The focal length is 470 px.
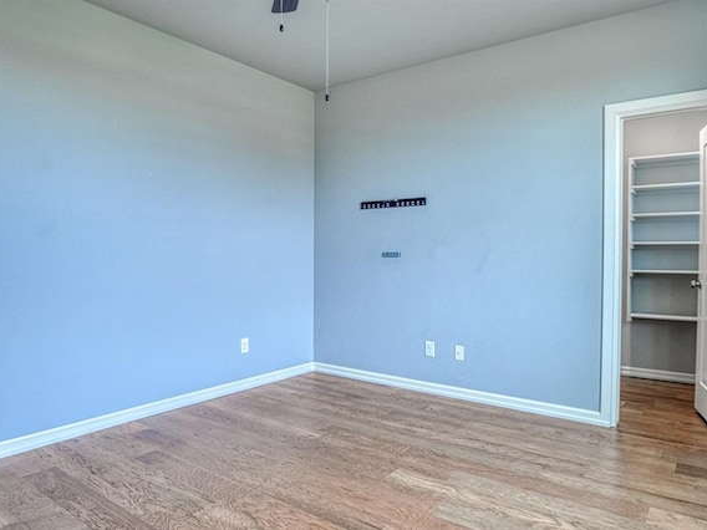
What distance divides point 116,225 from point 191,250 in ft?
1.93

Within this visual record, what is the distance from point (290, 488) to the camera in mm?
2280

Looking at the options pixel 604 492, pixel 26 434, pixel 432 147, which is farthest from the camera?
pixel 432 147

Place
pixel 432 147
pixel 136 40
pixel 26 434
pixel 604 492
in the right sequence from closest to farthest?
pixel 604 492 < pixel 26 434 < pixel 136 40 < pixel 432 147

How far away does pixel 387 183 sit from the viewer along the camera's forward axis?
4.17 m

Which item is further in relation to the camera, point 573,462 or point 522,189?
point 522,189

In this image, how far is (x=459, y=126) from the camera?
12.3 feet

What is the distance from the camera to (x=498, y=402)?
11.8ft

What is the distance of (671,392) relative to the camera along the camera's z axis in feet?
13.1

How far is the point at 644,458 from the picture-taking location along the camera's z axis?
8.64 feet

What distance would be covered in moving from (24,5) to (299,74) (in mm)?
2055

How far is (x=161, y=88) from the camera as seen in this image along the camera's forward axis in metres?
3.38

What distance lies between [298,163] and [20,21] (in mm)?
2335

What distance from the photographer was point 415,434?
3.00m

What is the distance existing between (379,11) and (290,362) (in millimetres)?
3017

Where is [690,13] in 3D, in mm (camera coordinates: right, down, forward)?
(2045, -1531, 2872)

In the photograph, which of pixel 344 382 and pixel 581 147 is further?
pixel 344 382

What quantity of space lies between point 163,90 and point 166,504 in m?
2.72

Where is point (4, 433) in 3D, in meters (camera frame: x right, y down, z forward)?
(-1.96, 0.95, 2.64)

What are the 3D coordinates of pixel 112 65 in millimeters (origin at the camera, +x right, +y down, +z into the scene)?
(-1589, -1318, 3101)

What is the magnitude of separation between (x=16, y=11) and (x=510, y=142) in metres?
3.23

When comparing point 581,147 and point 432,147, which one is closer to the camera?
point 581,147

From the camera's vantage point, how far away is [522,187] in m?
3.46
